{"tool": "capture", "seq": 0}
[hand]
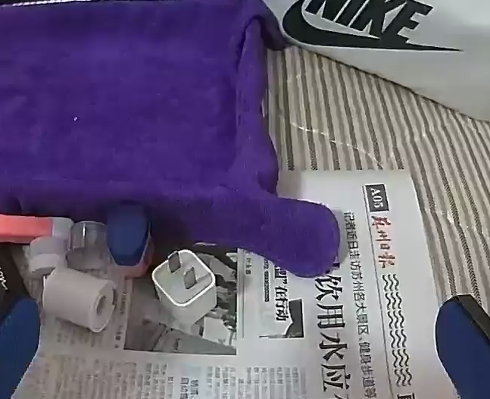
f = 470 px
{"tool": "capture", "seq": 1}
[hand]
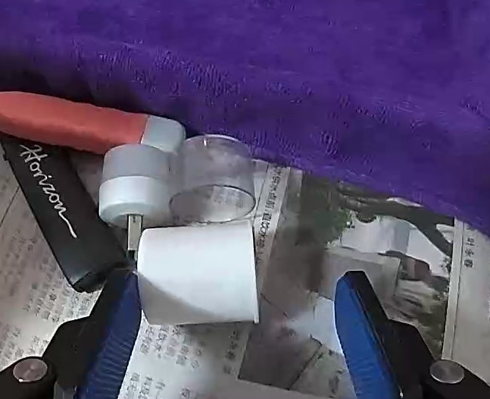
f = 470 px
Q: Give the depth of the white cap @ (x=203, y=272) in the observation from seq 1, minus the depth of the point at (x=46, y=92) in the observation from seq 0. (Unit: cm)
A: -22.7
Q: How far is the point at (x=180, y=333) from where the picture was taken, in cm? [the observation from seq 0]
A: 24.1
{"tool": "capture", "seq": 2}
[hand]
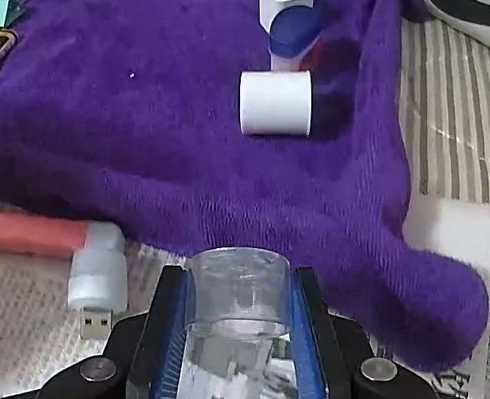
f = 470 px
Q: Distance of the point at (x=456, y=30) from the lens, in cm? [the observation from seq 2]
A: 26.8
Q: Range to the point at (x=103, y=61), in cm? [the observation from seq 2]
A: 25.3
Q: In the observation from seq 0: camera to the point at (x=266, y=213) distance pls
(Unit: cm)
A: 24.7
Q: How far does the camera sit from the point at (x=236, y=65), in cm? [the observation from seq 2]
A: 24.6
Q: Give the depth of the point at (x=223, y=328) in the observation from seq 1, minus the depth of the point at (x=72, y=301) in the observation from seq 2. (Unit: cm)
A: -2.1
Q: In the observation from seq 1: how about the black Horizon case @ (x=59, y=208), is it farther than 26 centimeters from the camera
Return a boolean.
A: false
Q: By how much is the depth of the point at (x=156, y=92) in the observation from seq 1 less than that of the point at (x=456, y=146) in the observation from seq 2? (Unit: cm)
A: 7.1
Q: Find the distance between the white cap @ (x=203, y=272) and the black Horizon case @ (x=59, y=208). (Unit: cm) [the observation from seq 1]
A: 6.0
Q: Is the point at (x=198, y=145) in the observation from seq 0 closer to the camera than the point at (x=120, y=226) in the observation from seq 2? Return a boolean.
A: false
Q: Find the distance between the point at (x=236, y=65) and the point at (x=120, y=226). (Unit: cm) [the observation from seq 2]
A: 11.3
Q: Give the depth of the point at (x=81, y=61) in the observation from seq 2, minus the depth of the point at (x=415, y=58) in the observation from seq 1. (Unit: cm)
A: 7.8
